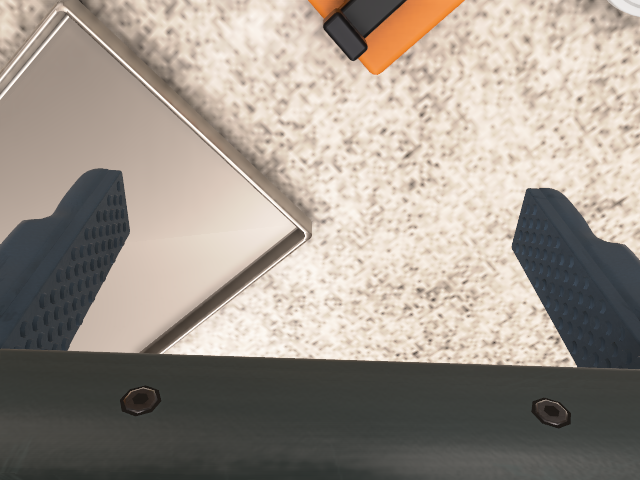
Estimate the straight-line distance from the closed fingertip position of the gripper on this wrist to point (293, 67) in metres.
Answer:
0.311

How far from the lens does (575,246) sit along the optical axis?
0.133 metres

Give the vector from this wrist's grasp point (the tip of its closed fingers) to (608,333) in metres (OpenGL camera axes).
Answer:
(0.056, -0.027, 0.049)

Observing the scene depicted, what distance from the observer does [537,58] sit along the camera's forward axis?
446 mm

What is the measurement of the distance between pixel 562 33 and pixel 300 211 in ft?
0.819

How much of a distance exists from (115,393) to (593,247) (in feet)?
0.353

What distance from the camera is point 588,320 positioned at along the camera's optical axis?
0.405 ft

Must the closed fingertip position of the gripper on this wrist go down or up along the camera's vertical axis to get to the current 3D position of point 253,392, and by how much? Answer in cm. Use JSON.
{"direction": "down", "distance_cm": 2.8}

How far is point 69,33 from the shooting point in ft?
1.410

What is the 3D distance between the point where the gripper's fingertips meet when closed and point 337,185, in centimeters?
34.0

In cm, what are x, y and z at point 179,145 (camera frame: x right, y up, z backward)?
(-11.6, 7.8, -47.7)

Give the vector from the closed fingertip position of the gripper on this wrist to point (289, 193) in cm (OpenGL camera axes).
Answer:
(-2.8, 3.2, -34.1)

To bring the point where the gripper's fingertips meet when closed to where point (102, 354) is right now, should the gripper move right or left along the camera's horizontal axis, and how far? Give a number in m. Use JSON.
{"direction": "left", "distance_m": 0.030}

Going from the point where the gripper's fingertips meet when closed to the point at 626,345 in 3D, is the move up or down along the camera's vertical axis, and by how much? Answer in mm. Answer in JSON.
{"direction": "down", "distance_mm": 28}

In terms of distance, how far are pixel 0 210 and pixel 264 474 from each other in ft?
1.726

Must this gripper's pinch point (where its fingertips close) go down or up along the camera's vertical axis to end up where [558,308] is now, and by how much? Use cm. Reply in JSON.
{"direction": "down", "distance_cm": 2.5}

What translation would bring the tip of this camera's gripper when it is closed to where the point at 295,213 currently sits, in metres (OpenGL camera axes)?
(-0.022, 0.014, -0.333)

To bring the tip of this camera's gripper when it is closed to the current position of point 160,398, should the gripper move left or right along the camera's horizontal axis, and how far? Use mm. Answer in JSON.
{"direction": "left", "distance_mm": 21}

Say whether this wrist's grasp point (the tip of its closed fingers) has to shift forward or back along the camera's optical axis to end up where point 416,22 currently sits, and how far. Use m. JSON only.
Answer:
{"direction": "forward", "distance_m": 0.215}

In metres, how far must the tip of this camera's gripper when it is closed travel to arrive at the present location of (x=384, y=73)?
0.315
